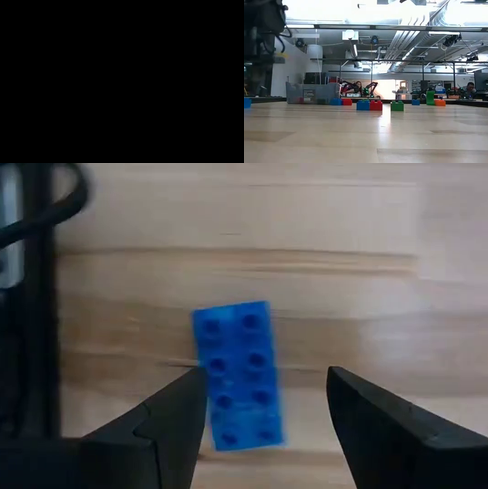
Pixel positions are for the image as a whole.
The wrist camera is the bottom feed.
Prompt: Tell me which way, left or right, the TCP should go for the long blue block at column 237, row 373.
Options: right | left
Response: left

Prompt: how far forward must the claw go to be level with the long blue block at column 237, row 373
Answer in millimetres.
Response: 18 millimetres

